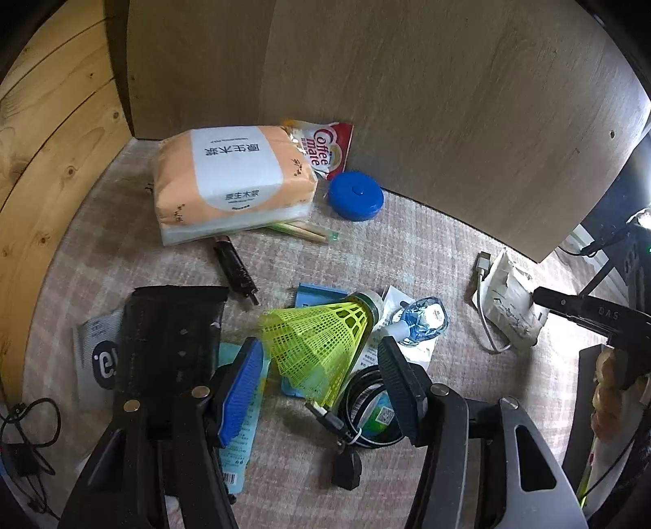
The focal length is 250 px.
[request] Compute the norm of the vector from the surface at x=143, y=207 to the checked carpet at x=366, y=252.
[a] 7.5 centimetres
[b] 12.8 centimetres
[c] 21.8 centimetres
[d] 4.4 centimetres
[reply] [c] 21.8 centimetres
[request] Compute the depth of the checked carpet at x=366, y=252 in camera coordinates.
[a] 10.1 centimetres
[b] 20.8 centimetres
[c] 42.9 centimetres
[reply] [b] 20.8 centimetres
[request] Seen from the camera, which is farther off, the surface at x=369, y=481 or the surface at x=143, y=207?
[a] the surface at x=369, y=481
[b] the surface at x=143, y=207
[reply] [b] the surface at x=143, y=207
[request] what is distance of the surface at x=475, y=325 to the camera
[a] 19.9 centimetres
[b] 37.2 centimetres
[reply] [a] 19.9 centimetres
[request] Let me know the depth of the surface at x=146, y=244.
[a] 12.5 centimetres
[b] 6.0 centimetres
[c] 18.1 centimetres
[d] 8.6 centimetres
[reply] [c] 18.1 centimetres
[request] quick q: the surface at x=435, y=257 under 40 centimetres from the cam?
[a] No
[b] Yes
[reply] [b] Yes
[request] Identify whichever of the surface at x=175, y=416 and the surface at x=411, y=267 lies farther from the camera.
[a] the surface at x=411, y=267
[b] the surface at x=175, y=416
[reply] [a] the surface at x=411, y=267
